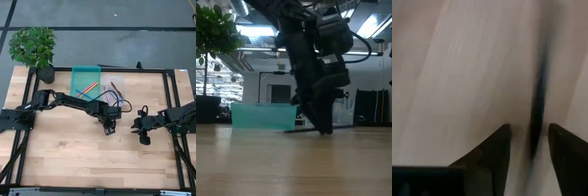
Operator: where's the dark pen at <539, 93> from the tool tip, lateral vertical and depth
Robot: Right: 0.7 centimetres / up: 2.2 centimetres / forward: 0.6 centimetres
